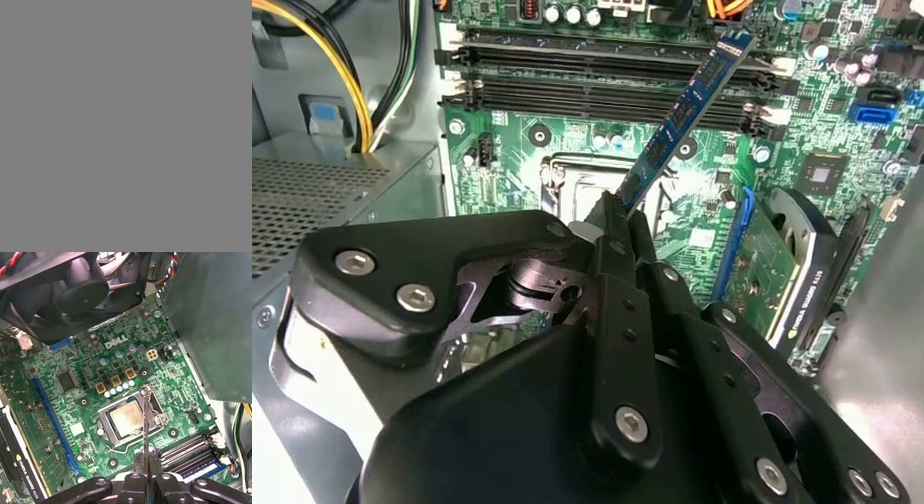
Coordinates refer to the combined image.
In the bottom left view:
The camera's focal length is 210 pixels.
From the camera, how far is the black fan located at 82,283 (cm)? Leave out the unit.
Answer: 12.7
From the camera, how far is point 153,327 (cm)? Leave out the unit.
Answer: 23.9
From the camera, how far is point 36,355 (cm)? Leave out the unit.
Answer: 23.7
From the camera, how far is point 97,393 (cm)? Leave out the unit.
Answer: 23.5
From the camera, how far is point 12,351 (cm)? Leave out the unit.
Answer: 21.0
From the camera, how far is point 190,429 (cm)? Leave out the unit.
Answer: 23.3
